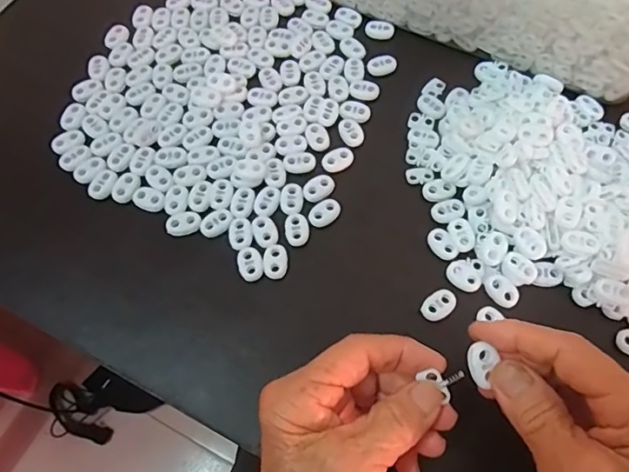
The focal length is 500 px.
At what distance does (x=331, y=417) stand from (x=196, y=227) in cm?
16.8

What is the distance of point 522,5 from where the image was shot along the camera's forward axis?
32.0 centimetres

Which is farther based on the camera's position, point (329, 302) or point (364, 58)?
point (364, 58)

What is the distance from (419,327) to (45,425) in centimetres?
96.5

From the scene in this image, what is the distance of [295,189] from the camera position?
34.2 cm

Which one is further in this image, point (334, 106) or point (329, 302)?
point (334, 106)

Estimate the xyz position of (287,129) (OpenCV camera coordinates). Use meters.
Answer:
(-0.019, -0.077, 0.362)

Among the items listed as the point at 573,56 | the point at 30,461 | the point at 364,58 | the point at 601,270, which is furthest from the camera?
the point at 30,461

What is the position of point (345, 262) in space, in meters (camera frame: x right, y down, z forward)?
(0.020, 0.017, 0.324)

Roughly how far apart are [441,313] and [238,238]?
5.42 inches

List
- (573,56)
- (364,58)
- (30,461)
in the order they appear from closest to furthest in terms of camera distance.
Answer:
(573,56)
(364,58)
(30,461)

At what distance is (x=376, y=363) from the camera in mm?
231

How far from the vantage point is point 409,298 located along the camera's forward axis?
12.21 inches

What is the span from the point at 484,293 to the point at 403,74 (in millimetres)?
180

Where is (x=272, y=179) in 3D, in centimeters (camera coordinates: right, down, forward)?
(-2.8, -3.9, 34.5)

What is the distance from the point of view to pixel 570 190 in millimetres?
309

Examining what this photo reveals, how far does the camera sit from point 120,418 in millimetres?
1023

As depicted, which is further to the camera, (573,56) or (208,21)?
(208,21)

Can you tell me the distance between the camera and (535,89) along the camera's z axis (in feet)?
1.159

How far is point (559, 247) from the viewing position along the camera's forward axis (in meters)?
0.303

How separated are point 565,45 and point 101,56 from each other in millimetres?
340

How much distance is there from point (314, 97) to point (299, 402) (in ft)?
0.767

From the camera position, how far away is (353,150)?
1.167ft
